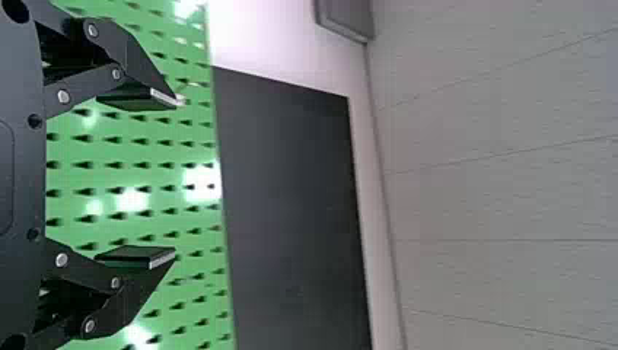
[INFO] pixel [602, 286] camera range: 915 mm.
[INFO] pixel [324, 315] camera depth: 1028 mm.
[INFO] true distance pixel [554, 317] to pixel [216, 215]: 1095 mm.
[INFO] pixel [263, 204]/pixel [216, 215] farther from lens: Pixel [263, 204].
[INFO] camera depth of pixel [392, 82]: 1386 mm.
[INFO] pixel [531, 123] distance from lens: 1025 mm.
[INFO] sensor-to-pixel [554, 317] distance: 996 mm.
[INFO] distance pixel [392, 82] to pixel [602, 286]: 1004 mm.
